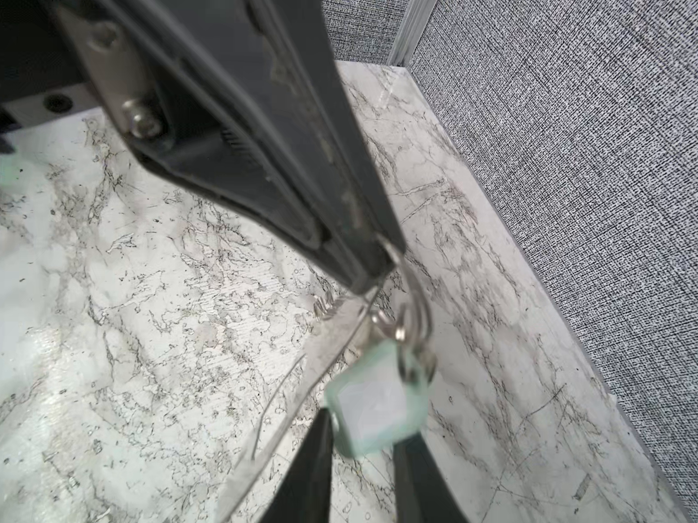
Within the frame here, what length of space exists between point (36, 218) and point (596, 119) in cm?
75.3

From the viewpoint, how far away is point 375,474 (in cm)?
32.5

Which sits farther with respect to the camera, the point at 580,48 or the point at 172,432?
the point at 580,48

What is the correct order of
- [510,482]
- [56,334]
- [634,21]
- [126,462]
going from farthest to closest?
[634,21] > [510,482] > [56,334] > [126,462]

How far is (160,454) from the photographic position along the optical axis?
0.931 feet

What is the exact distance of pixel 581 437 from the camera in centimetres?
41.8

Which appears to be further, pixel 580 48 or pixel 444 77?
pixel 444 77

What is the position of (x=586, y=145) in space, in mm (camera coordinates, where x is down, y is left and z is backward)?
(-179, -390, -467)

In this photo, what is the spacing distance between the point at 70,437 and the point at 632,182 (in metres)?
0.725

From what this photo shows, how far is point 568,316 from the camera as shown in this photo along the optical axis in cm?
53.2

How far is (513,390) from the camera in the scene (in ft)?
1.375

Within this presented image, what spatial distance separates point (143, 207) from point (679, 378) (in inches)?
30.31

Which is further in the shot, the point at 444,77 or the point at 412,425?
the point at 444,77

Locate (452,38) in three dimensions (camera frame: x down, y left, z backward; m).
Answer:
(-0.464, -0.231, -0.641)

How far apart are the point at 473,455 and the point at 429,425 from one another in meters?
0.064

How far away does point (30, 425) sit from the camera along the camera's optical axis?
269 mm

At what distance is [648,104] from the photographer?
0.392 m

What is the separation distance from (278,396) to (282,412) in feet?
0.053

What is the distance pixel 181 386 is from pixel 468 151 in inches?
25.86

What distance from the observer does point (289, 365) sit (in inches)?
13.68

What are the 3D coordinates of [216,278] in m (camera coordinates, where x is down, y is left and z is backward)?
(0.018, 0.156, -0.367)

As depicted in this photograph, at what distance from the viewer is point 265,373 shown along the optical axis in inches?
13.29

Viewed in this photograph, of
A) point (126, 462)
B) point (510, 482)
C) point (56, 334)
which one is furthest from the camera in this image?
point (510, 482)
